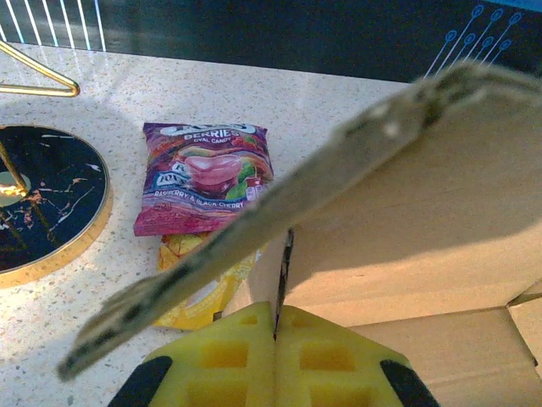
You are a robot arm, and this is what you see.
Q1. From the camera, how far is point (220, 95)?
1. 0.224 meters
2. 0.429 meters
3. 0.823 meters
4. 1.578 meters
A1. 2

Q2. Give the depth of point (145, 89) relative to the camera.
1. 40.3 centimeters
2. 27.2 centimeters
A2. 1

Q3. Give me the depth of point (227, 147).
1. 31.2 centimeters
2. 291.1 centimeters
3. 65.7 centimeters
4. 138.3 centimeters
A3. 1

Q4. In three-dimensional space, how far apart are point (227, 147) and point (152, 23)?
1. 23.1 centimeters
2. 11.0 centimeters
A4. 1

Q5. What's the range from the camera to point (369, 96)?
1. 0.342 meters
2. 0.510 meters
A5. 2

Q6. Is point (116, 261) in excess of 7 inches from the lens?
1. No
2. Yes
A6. 2

